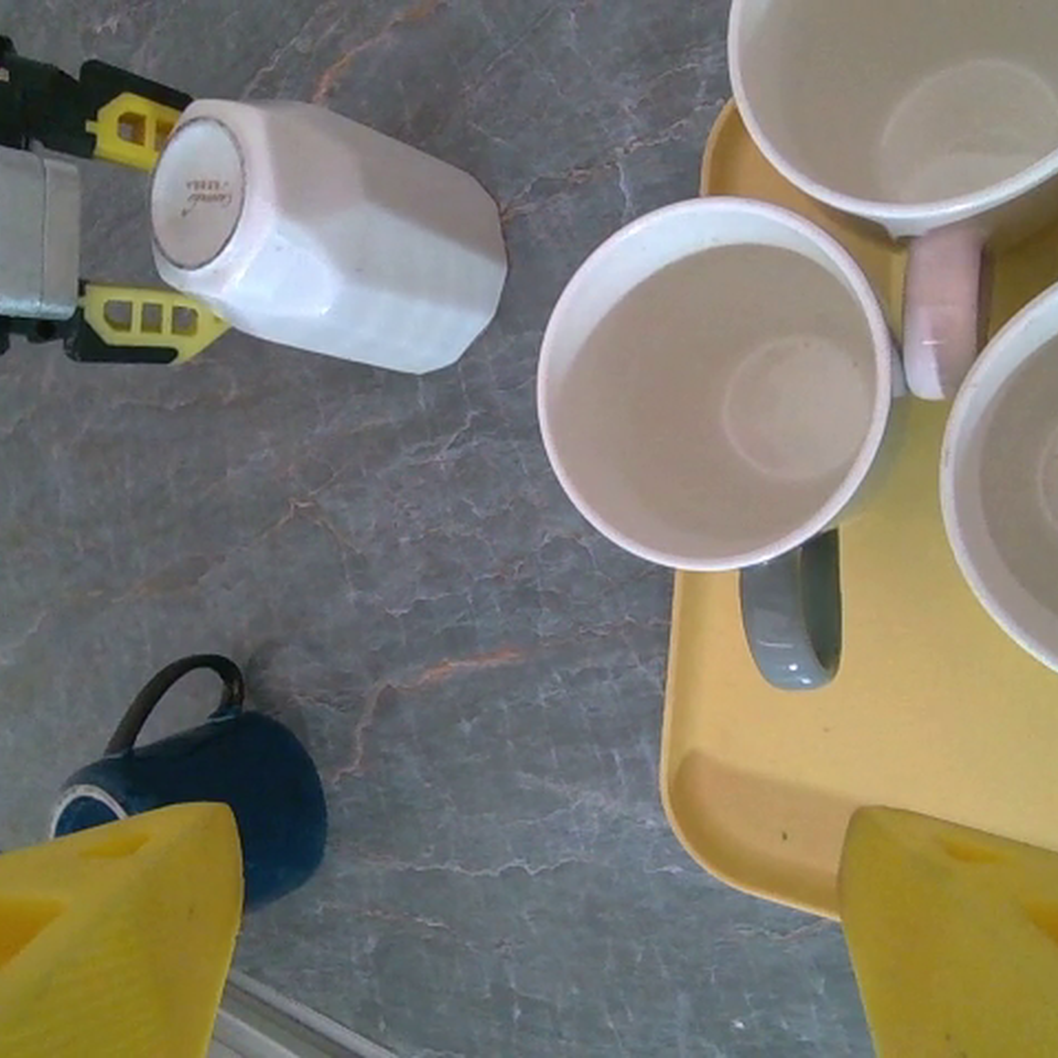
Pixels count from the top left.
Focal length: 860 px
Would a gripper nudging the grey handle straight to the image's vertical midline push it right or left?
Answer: left
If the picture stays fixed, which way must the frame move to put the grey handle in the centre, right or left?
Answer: right
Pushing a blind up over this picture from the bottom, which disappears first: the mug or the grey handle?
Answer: the grey handle
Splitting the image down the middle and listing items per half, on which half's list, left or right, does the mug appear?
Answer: left
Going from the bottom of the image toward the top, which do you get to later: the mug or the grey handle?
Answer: the mug
